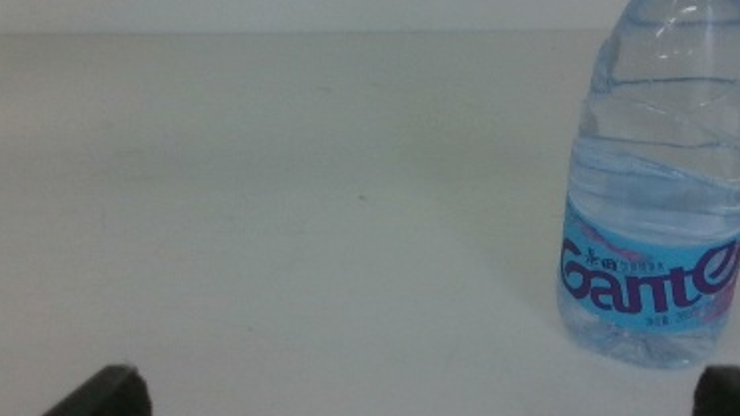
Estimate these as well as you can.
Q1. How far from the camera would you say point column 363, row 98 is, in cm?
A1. 54.8 cm

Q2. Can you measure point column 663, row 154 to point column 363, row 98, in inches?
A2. 10.9 in

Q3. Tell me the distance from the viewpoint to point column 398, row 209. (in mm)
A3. 441 mm

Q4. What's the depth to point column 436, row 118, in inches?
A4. 20.6 in

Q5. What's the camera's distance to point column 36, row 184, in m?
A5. 0.463 m

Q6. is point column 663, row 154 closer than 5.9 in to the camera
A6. nope

